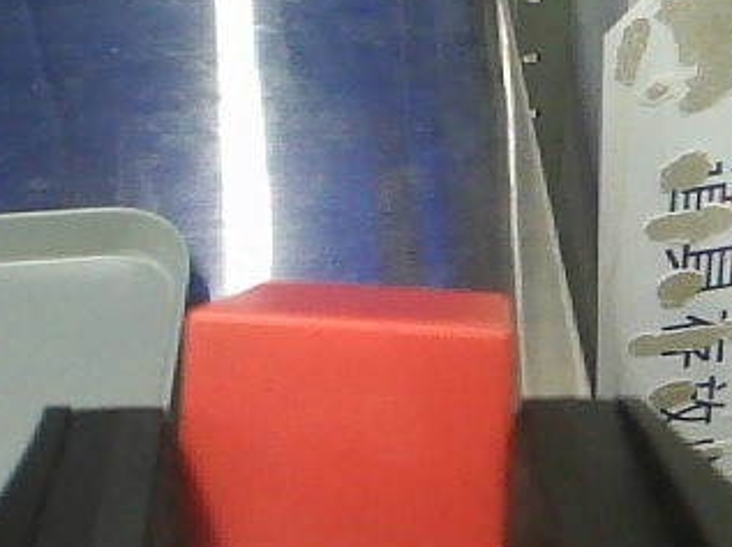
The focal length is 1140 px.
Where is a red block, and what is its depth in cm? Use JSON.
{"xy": [345, 407], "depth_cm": 10.9}
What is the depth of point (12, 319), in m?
0.41
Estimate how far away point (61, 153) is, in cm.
48.3
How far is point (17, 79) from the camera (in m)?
0.53
